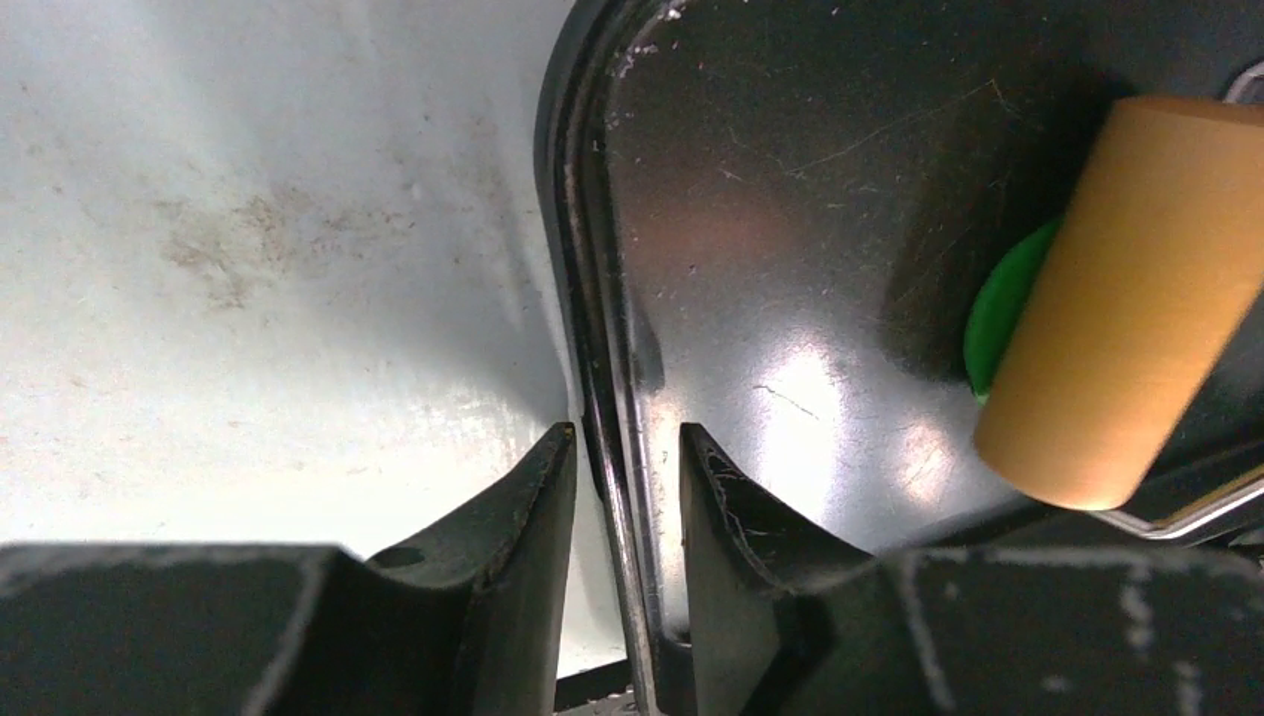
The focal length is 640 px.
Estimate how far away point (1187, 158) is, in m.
0.127
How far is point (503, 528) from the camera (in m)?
0.085
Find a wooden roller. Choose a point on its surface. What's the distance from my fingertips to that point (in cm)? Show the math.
Where the fingertips would meet: at (625, 436), depth ≈ 14.9 cm
Wooden roller: at (1151, 275), depth ≈ 13.6 cm
Forward = object depth - fingertip depth = 13.6 - 14.9 = -1.3 cm
Right of the fingertips ≈ 11.3 cm
Down from the fingertips ≈ -3.6 cm
Distance = sqrt(forward^2 + right^2 + down^2) = sqrt((-1.3)^2 + 11.3^2 + (-3.6)^2) = 11.9 cm
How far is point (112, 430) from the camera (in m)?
0.120
